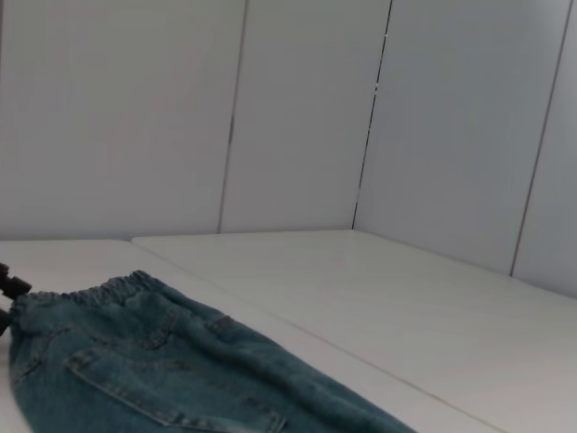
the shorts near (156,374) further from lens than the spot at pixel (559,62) No
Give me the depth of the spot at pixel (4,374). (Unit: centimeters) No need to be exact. 42 cm
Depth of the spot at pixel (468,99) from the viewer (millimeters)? 1037 mm
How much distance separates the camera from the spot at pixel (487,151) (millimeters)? 1024 mm
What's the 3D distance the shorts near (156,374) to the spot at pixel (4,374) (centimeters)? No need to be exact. 11 cm
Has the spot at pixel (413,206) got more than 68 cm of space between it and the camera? Yes
